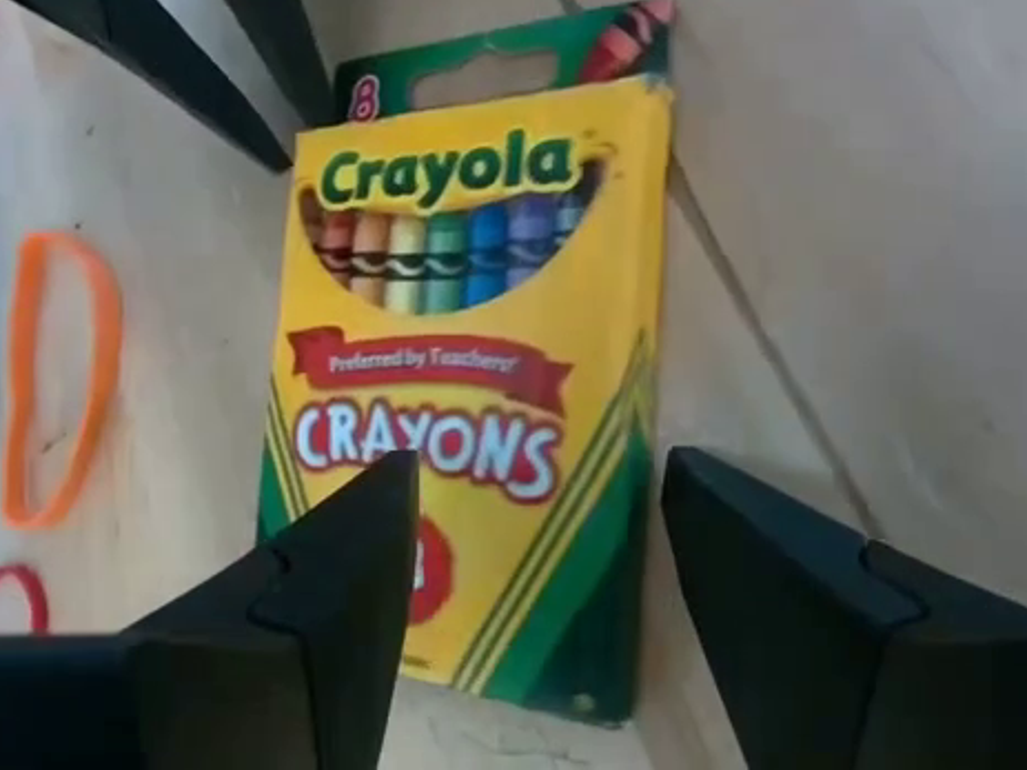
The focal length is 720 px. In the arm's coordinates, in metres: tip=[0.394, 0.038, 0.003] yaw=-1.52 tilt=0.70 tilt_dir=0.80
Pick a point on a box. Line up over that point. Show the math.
Box: pixel (460, 416)
Where the gripper would land: (566, 488)
Gap right in the image ≈ -0.018 m
Gap up in the image ≈ 0.012 m
Image right, in the arm's axes = (cos(yaw), sin(yaw)) = (cos(-1.52), sin(-1.52)) = (0.051, -0.999)
Image up, in the arm's axes = (-sin(yaw), cos(yaw)) = (0.999, 0.051)
Move = gap right × image right + gap up × image up = -0.018 × (0.051, -0.999) + 0.012 × (0.999, 0.051) = (0.011, 0.019) m
Target = tip + move = (0.394, 0.038) + (0.011, 0.019) = (0.405, 0.057) m
Length of the move = √(0.011² + 0.019²) = 0.022 m
Lined up to begin with (within 0.02 m)? 0.022 ≥ 0.02, so no
